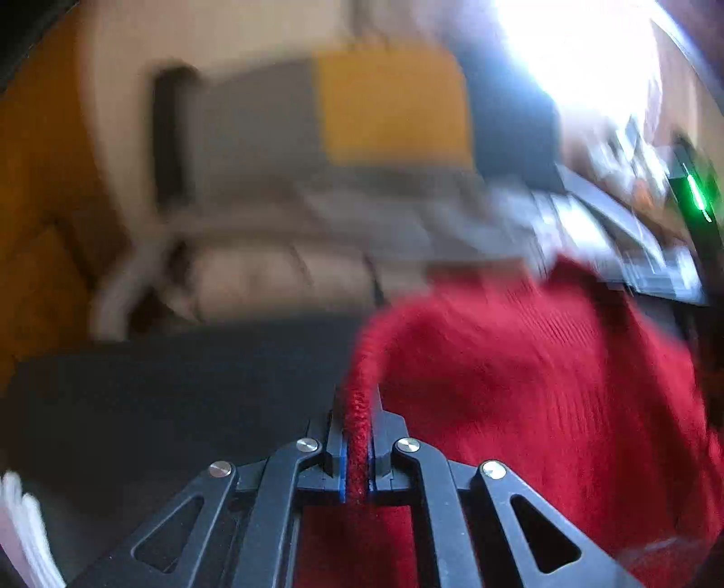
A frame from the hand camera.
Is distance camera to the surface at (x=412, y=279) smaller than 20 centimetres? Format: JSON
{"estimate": false}
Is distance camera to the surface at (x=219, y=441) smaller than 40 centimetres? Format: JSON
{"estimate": true}
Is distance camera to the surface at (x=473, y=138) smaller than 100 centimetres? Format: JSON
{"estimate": true}
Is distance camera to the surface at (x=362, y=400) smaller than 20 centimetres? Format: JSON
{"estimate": true}
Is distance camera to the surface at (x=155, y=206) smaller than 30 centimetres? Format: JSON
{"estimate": false}
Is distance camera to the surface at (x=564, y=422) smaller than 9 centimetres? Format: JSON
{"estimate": false}
